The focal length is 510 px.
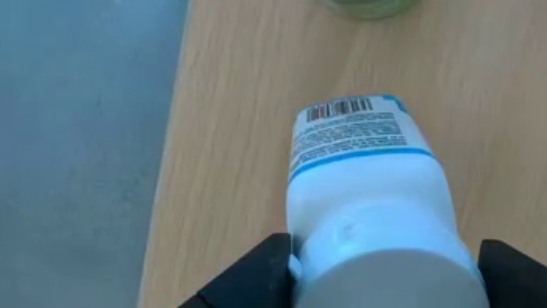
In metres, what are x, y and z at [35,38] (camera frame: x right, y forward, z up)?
(-0.598, 1.399, 0.293)

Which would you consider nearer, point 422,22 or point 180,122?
point 422,22

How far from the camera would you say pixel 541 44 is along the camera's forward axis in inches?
6.41

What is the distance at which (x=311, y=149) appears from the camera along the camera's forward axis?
125 mm

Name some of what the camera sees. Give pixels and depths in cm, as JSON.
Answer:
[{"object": "blue label", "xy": [353, 135], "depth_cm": 12.5}]

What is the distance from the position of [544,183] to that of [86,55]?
4.354 ft

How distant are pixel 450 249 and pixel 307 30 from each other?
12.6 cm

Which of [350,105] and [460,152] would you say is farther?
[460,152]

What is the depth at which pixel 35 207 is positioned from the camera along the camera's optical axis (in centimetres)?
142.2

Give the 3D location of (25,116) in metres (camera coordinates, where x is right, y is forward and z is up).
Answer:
(-0.634, 1.420, 0.095)

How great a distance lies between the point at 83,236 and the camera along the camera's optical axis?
1371 millimetres

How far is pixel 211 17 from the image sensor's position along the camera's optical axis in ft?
0.678

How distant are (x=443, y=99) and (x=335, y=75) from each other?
0.134 feet

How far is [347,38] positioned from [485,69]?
5.1cm

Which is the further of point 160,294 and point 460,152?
point 160,294

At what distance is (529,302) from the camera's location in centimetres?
7.1

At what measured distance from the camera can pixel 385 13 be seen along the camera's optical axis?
6.86 inches

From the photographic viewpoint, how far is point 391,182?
107 mm
